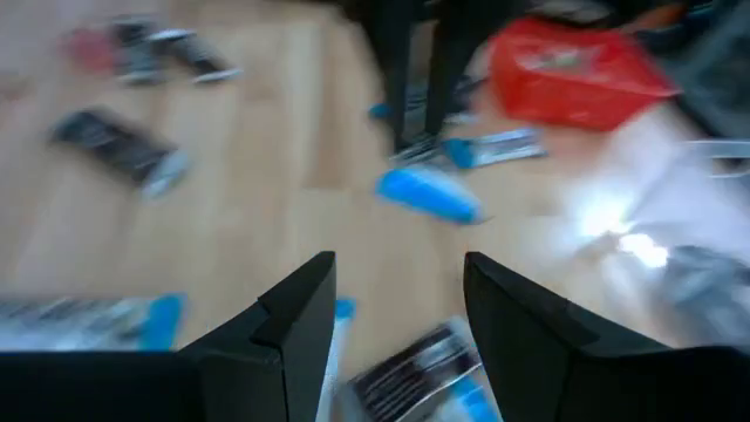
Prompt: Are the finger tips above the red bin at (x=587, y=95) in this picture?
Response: no

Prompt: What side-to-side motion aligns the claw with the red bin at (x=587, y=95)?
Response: 18.2 centimetres right

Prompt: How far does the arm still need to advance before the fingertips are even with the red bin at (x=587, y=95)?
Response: roughly 26.1 centimetres

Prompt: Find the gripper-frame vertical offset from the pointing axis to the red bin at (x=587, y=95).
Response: 3.1 centimetres up

